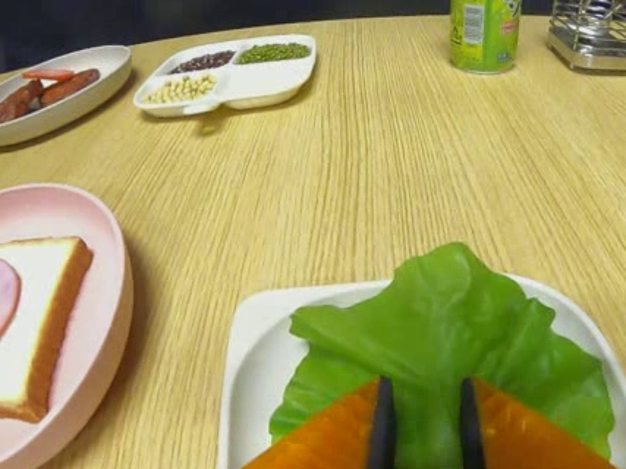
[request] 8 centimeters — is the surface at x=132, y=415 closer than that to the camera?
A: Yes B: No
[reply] B
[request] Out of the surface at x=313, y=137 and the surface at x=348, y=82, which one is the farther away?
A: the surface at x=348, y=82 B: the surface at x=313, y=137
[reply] A
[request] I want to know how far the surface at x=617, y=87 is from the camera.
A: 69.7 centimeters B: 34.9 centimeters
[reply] B
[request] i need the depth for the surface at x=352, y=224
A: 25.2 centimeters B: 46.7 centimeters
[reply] A
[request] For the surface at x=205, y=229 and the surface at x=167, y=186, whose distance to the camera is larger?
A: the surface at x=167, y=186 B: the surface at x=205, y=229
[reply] A
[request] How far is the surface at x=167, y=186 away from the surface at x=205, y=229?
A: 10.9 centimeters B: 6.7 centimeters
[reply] B
